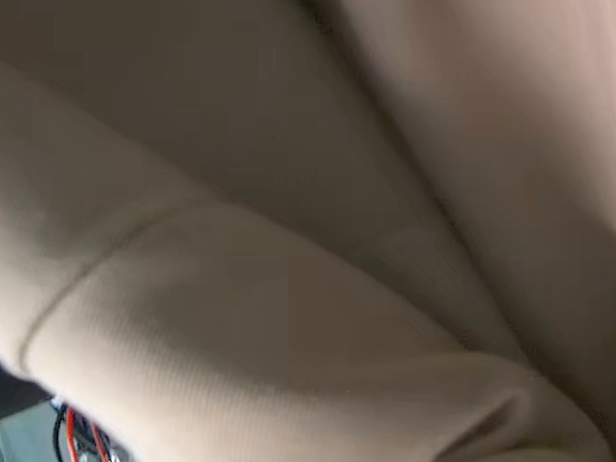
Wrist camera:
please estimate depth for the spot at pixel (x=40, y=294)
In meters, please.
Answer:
0.096 m
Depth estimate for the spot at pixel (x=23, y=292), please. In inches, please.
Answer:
3.8 in
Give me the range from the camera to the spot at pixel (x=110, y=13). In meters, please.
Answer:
0.110 m
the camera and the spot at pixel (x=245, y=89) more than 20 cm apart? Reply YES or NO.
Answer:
NO
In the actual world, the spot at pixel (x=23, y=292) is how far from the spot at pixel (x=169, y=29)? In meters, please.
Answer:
0.041 m
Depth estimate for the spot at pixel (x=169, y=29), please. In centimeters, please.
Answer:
10.9 cm
